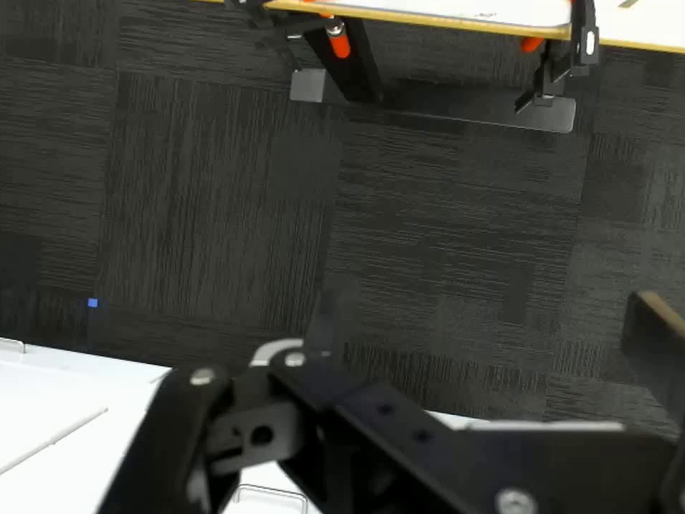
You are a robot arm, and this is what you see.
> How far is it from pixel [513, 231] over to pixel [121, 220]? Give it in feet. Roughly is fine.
3
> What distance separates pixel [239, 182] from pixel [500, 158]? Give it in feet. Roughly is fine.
2
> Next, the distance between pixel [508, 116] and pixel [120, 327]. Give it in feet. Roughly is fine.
4
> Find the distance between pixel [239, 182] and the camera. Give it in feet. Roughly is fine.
5
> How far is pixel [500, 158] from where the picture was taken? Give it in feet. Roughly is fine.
4
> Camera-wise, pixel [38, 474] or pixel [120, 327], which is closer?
pixel [38, 474]
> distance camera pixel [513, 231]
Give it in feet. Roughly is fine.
4
